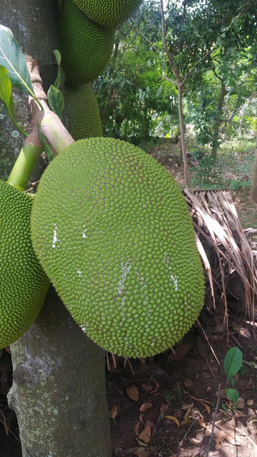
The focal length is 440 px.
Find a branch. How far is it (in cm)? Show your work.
Location: (194, 66)
Opposite edges: (181, 85), (210, 49)
Apparent span = sqrt((210 - 181)^2 + (85 - 49)^2) = 46 px
True span ≈ 36.9 cm
Distance from the camera = focal length * true span / apparent span = 440 * 36.9 / 46 = 353.0 cm
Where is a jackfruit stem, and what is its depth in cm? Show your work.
Location: (25, 161)
Opposite edges: (15, 186), (36, 130)
Apparent span = sqrt((36 - 15)^2 + (186 - 130)^2) = 60 px
True span ≈ 12.5 cm
Distance from the camera = focal length * true span / apparent span = 440 * 12.5 / 60 = 91.7 cm
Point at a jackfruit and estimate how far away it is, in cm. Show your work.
Location: (119, 245)
Opposite edges: (76, 141), (161, 351)
Apparent span = sqrt((161 - 76)^2 + (351 - 141)^2) = 227 px
True span ≈ 41.2 cm
Distance from the camera = focal length * true span / apparent span = 440 * 41.2 / 227 = 79.9 cm
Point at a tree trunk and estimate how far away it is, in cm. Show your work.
Location: (183, 135)
Opposite edges: (178, 82), (187, 186)
Apparent span = sqrt((187 - 178)^2 + (186 - 82)^2) = 104 px
True span ≈ 89.6 cm
Distance from the camera = focal length * true span / apparent span = 440 * 89.6 / 104 = 379.1 cm
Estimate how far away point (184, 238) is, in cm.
83.9
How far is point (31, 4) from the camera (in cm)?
105.1
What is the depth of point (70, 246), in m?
0.814
